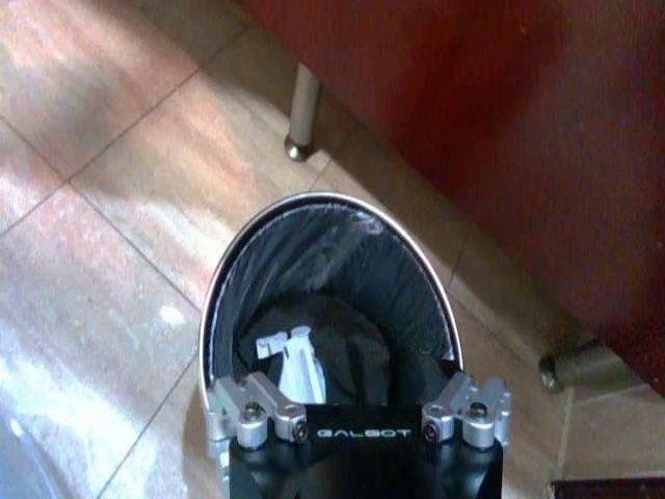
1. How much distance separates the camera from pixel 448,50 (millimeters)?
approximately 379 millimeters
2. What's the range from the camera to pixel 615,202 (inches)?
approximately 14.5 inches
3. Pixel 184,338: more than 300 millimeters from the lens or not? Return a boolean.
true
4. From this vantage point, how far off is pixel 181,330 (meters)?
approximately 0.520 meters
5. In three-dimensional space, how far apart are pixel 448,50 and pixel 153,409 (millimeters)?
approximately 519 millimeters
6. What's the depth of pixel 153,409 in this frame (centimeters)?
approximately 47.6 centimeters
